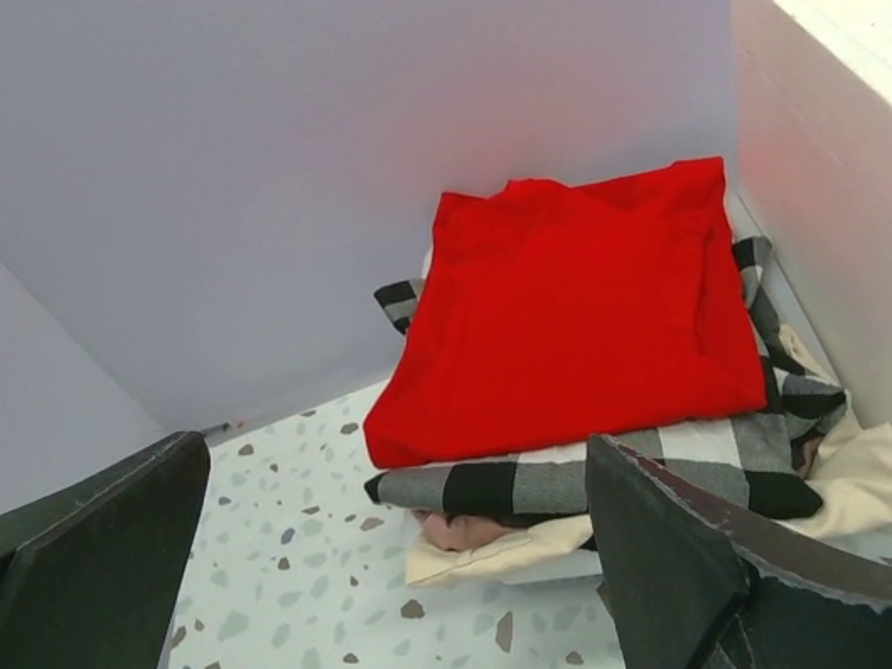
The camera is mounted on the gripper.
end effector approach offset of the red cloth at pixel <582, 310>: 0.248 m
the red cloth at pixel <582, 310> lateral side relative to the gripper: right
